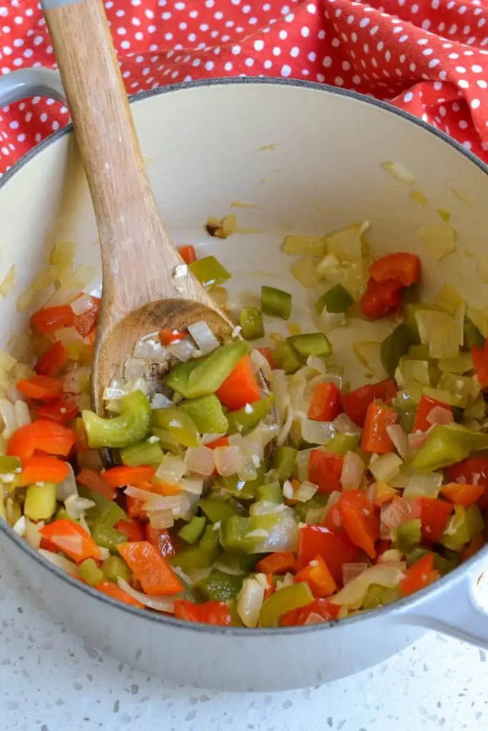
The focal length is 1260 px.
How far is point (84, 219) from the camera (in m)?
0.558
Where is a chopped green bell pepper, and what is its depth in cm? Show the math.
Pixel: (207, 370)
Edge pixels: (173, 390), (248, 346)
Span in the image = sqrt((248 - 173)^2 + (390 - 346)^2) = 87 px
Actual span: about 3.6 cm
Distance = focal length * actual span / span in the image = 1260 * 3.6 / 87 = 52.1 cm
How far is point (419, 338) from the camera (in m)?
0.561
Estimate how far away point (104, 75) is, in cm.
49.4
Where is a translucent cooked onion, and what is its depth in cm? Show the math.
Pixel: (365, 582)
Edge pixels: (332, 603), (399, 569)
Span in the image = sqrt((399 - 332)^2 + (603 - 569)^2) = 75 px
Actual span: about 2.8 cm
Distance = focal length * actual span / span in the image = 1260 * 2.8 / 75 = 47.0 cm
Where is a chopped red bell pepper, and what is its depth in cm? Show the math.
Pixel: (41, 439)
Edge pixels: (7, 444), (75, 435)
Span in the image = sqrt((75 - 7)^2 + (444 - 435)^2) = 69 px
Actual span: about 2.8 cm
Distance = focal length * actual span / span in the image = 1260 * 2.8 / 69 = 51.1 cm
